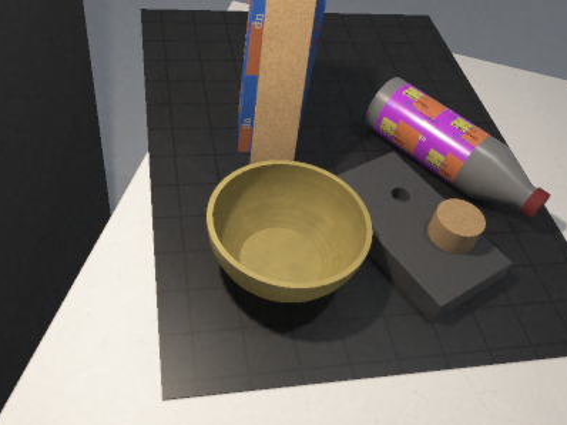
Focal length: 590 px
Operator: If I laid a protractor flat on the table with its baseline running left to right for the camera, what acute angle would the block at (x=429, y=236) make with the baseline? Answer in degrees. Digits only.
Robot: 55
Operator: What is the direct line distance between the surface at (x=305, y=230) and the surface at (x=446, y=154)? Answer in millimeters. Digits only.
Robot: 167
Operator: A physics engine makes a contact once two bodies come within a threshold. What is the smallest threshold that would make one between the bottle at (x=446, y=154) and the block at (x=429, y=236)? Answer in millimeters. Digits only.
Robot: 17
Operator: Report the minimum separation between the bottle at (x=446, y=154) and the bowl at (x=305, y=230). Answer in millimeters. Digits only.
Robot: 128
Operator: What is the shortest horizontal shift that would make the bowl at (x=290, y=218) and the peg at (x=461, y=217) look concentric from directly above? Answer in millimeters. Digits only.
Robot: 160
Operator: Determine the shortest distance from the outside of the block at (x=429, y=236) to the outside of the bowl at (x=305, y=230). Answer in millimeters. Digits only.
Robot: 17
